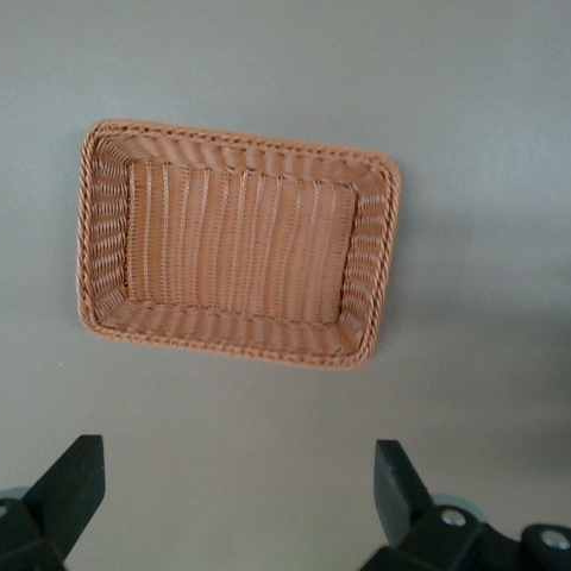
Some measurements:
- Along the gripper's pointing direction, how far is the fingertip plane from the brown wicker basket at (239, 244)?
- 41.0 cm
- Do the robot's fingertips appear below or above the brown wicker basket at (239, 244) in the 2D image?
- below
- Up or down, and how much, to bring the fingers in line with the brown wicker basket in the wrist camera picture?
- up 8.3 cm
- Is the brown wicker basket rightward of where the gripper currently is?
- nope
